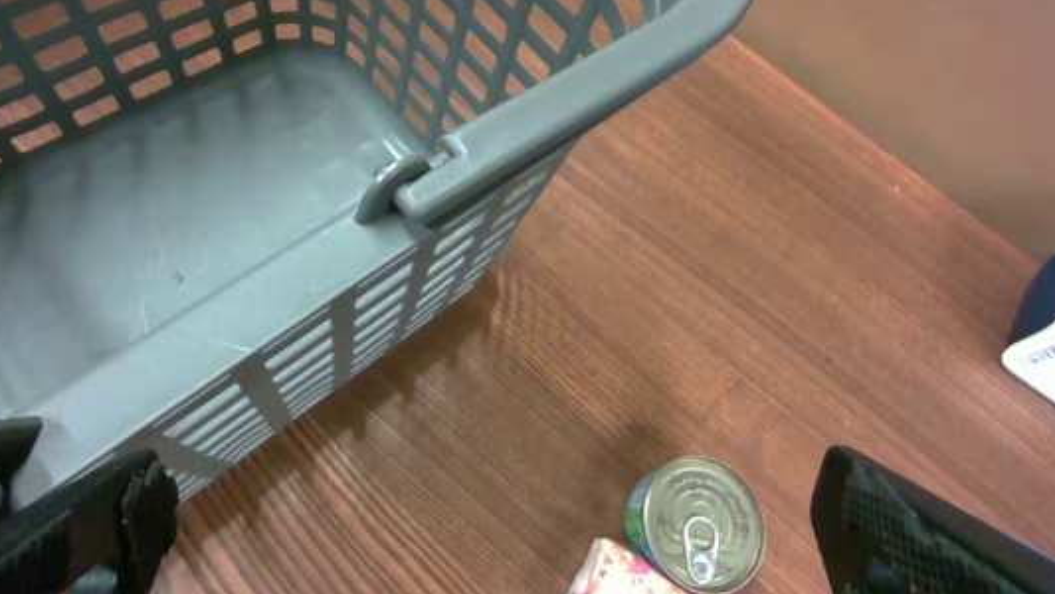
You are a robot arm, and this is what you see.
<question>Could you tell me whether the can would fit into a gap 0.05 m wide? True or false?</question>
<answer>false</answer>
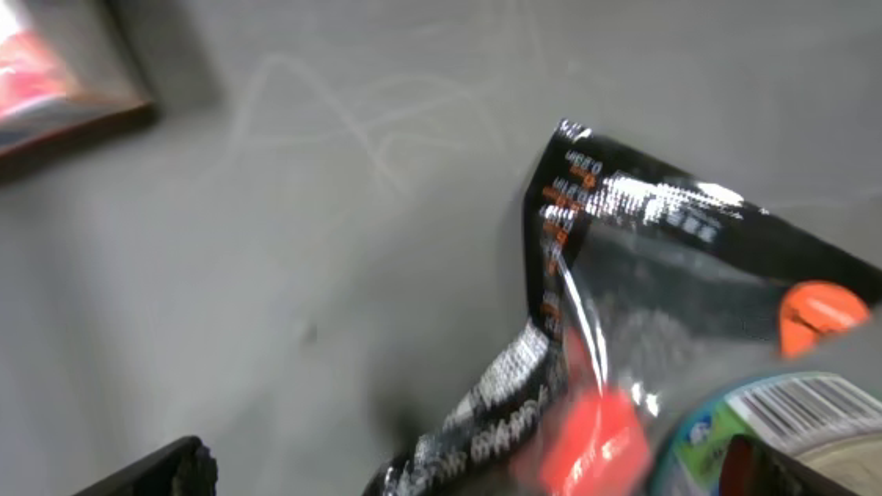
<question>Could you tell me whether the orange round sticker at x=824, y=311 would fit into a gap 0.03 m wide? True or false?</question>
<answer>true</answer>
